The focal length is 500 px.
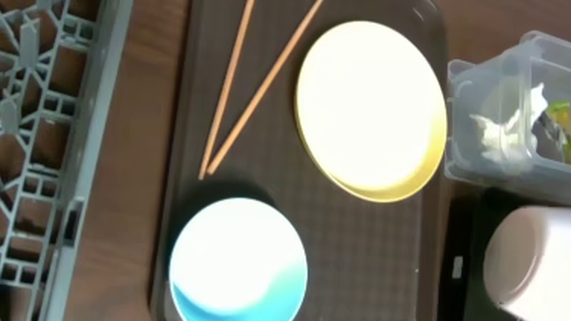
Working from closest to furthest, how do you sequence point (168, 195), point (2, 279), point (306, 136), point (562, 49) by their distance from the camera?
1. point (2, 279)
2. point (168, 195)
3. point (306, 136)
4. point (562, 49)

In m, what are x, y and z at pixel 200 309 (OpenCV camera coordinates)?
(-0.073, 0.128, 0.411)

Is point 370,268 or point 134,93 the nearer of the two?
point 134,93

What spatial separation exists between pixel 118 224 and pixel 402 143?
12.38 inches

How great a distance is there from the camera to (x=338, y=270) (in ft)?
1.629

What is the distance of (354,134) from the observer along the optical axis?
0.528m

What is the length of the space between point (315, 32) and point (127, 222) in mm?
275

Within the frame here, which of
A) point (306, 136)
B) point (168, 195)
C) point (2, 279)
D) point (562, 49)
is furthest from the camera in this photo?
point (562, 49)

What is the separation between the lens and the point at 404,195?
0.529 metres

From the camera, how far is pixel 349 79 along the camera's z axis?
21.13 inches

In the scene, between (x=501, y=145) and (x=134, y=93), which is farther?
(x=501, y=145)

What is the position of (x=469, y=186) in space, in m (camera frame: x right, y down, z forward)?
(0.206, 0.031, 0.599)

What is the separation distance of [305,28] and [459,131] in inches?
8.42

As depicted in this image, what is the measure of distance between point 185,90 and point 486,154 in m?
0.338

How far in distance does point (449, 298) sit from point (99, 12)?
44.8cm

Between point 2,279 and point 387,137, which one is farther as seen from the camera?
point 387,137

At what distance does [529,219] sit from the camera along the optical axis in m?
0.486

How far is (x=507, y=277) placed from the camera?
47.9 centimetres

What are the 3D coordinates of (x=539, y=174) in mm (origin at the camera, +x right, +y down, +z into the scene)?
(260, 16, 556)

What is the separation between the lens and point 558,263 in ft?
1.485

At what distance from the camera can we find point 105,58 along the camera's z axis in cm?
32.2

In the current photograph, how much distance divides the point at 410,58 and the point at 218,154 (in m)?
0.249

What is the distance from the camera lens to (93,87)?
35.4 centimetres
